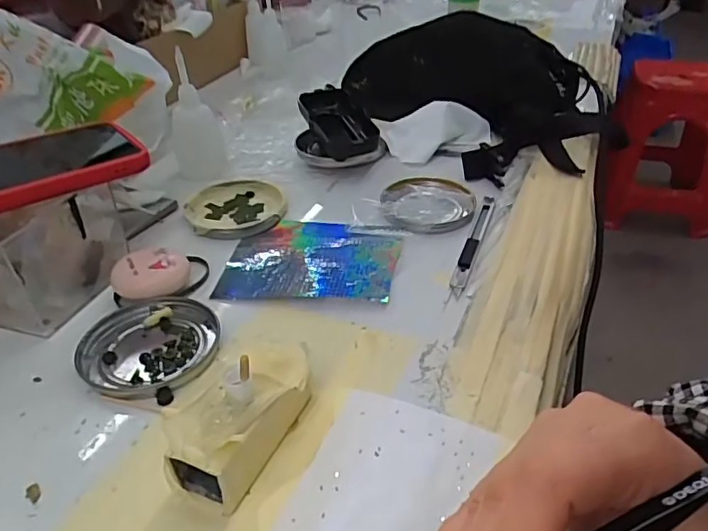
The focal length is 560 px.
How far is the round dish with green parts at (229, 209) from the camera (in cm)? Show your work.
Edge pixels: (184, 214), (287, 201)
Real size ≈ 8.7 cm
Apparent size = √((287 - 184)² + (214 - 201)²) = 104 px
Distance = focal length × real size / apparent size = 560 × 8.7 / 104 = 46.8 cm
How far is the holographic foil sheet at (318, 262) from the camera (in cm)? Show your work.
Edge pixels: (228, 259), (397, 263)
Real size ≈ 12.6 cm
Apparent size = √((397 - 228)² + (263 - 259)²) = 169 px
Distance = focal length × real size / apparent size = 560 × 12.6 / 169 = 41.8 cm
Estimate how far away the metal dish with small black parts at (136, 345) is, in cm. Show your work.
Edge pixels: (74, 367), (221, 331)
Real size ≈ 9.1 cm
Apparent size = √((221 - 74)² + (367 - 331)²) = 151 px
Distance = focal length × real size / apparent size = 560 × 9.1 / 151 = 33.7 cm
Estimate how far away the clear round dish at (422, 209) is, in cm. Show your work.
Edge pixels: (380, 205), (476, 205)
Real size ≈ 8.2 cm
Apparent size = 476 - 380 = 96 px
Distance = focal length × real size / apparent size = 560 × 8.2 / 96 = 47.8 cm
